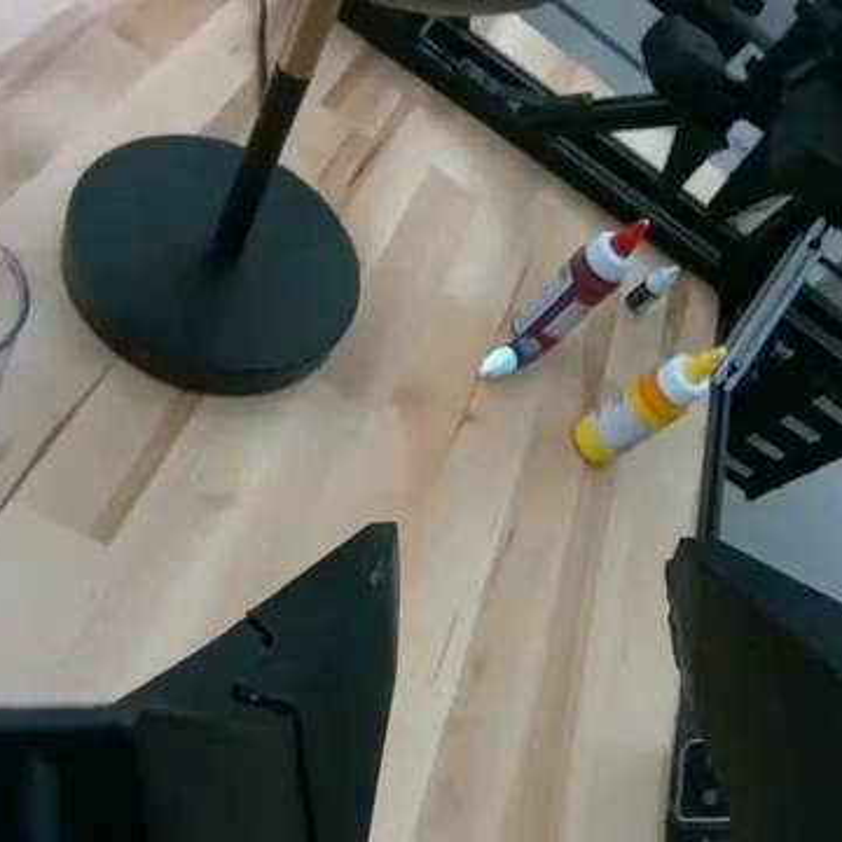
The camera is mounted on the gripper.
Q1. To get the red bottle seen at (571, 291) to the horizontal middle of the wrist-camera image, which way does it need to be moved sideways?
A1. left

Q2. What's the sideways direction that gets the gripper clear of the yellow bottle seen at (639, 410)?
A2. left

